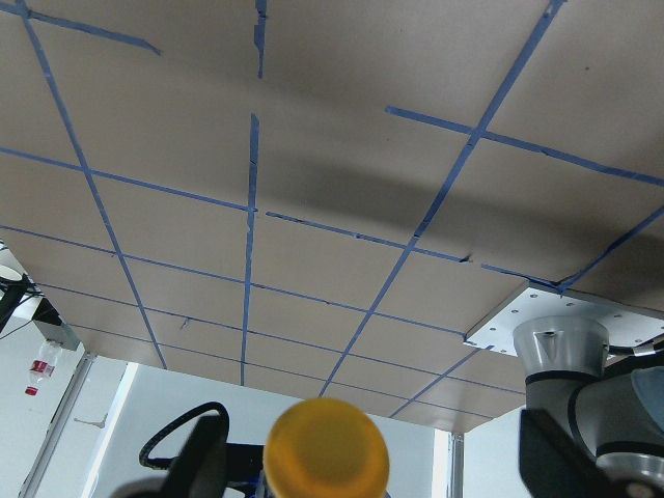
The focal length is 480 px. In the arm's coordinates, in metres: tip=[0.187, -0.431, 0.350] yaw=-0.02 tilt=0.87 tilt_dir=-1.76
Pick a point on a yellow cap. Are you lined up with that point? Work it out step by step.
Yellow cap: at (326, 450)
Spot straight below the gripper: above the picture
Offset right in the picture ≈ -0.011 m
Offset up in the picture ≈ 0.012 m (as if seen from straight overhead; perspective puts the point's pixel below the landing spot)
Picture right, in the arm's axes = (cos(yaw), sin(yaw)) = (cos(-0.02), sin(-0.02)) = (1.000, -0.020)
Picture up, in the arm's axes = (-sin(yaw), cos(yaw)) = (0.020, 1.000)
Move = offset right * picture right + offset up * picture up = -0.011 * (1.000, -0.020) + 0.012 * (0.020, 1.000) = (-0.011, 0.012) m
Target = tip + move = (0.187, -0.431) + (-0.011, 0.012) = (0.176, -0.419) m
Distance to move = sqrt((-0.011)^2 + 0.012^2) = 0.016 m
Lined up (within 0.02 m)? 0.016 < 0.02, so yes
